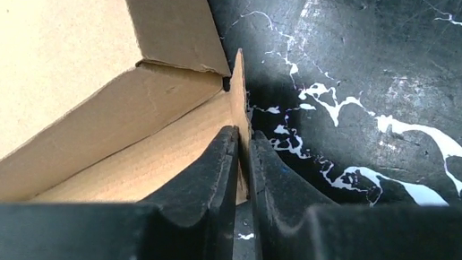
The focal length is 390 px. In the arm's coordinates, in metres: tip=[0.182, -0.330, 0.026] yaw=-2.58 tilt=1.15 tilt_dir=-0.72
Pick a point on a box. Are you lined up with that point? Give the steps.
Box: pixel (75, 59)
Going straight down, the gripper lands at: (257, 138)
Error right in the image ≈ -0.047 m
Error up in the image ≈ 0.028 m
Image right, in the arm's axes = (cos(yaw), sin(yaw)) = (cos(-2.58), sin(-2.58)) = (-0.846, -0.533)
Image up, in the arm's axes = (-sin(yaw), cos(yaw)) = (0.533, -0.846)
Move = error right × image right + error up × image up = -0.047 × (-0.846, -0.533) + 0.028 × (0.533, -0.846) = (0.055, 0.001) m
New position = tip + move = (0.182, -0.330) + (0.055, 0.001) = (0.237, -0.329) m
Distance to move = √(0.055² + 0.001²) = 0.055 m
Lined up (within 0.02 m)? 0.055 ≥ 0.02, so no
